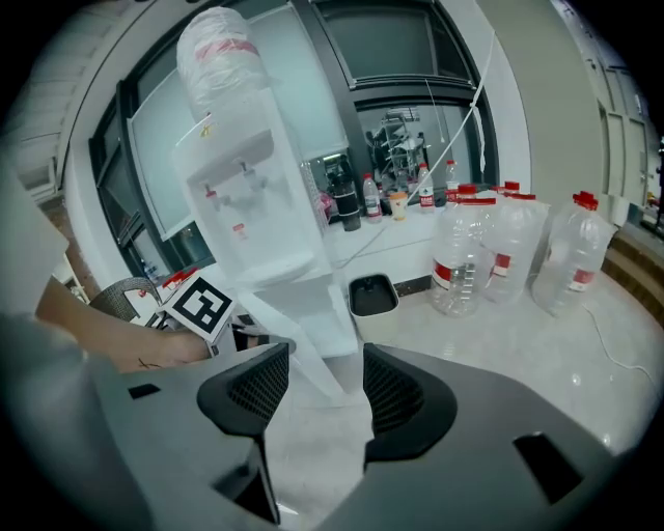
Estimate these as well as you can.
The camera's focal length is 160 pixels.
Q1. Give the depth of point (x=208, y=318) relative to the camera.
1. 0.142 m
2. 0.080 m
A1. 1

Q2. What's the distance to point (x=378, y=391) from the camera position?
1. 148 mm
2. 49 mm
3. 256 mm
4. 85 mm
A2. 4

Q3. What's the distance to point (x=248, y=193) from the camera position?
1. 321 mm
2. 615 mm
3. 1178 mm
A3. 1

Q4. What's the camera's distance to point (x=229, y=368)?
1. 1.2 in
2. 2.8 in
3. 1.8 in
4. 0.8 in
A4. 2

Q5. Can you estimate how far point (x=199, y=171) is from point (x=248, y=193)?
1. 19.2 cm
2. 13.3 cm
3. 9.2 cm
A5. 2

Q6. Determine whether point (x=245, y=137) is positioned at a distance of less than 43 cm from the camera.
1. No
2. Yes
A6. 2

